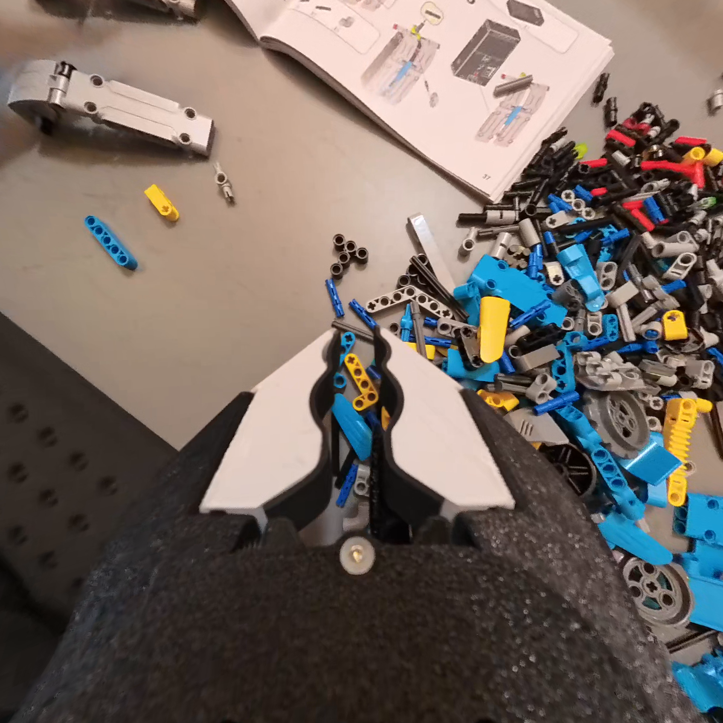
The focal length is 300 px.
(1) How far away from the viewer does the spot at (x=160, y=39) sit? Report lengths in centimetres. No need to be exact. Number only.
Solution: 20
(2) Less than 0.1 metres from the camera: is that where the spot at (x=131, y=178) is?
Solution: No
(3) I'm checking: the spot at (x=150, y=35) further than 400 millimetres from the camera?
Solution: No
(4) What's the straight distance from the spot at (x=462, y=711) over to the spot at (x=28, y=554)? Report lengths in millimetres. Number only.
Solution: 227
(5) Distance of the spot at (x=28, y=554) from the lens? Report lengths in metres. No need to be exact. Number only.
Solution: 0.16
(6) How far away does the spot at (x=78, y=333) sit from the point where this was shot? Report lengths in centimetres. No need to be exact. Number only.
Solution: 19
